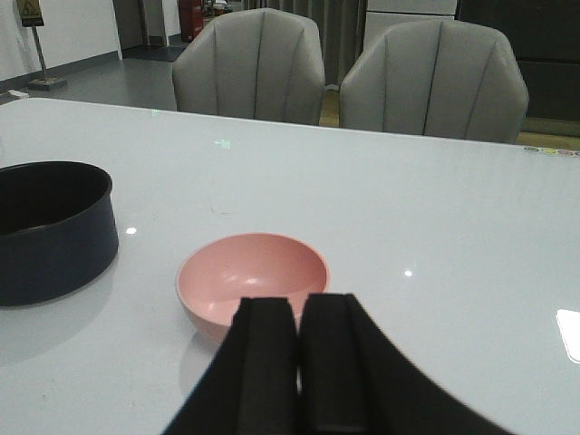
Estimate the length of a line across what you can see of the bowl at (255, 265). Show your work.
True size ≈ 13.3 cm
Opposite edges: (181, 301), (324, 261)
Apparent size = √((324 - 181)² + (301 - 261)²) = 148 px
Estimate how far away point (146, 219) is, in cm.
58.5
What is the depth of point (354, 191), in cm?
65.6
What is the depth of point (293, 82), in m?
1.270
